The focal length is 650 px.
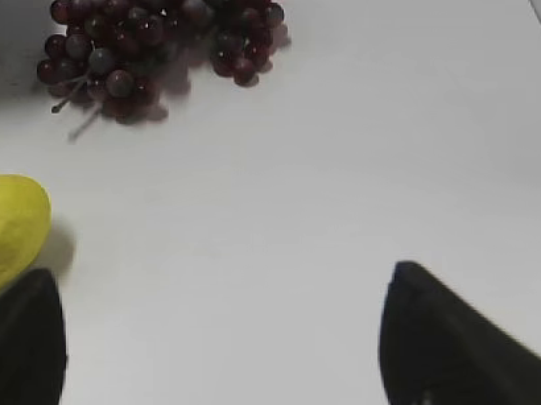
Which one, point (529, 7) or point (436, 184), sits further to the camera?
point (529, 7)

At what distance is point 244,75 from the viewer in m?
0.496

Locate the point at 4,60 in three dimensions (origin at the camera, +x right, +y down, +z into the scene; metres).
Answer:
(-0.208, -0.112, 0.496)

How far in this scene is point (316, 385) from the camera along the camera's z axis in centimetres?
35.9

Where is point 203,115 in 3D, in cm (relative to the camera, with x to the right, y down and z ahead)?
(-5.0, -6.5, 47.9)

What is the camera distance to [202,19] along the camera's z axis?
0.478 meters

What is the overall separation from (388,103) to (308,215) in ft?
0.412

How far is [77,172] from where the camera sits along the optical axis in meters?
0.438

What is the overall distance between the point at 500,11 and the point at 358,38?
0.441 feet

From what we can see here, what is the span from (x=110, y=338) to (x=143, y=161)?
13.3 centimetres

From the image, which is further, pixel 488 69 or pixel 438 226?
pixel 488 69

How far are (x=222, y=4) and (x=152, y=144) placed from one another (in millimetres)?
123

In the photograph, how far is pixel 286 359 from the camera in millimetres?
366

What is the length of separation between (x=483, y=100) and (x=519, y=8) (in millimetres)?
130

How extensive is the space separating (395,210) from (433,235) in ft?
0.095

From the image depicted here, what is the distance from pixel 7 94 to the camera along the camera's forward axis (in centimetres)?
47.5

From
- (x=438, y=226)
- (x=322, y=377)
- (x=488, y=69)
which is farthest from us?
(x=488, y=69)

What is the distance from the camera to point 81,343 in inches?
14.36

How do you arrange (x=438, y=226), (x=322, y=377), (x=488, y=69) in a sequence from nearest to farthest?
(x=322, y=377)
(x=438, y=226)
(x=488, y=69)

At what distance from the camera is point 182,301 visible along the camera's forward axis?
38.4 cm

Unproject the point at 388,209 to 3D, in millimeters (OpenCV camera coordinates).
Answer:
(78, 4, 435)

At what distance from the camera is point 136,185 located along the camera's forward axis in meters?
0.434

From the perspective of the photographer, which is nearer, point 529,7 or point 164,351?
point 164,351
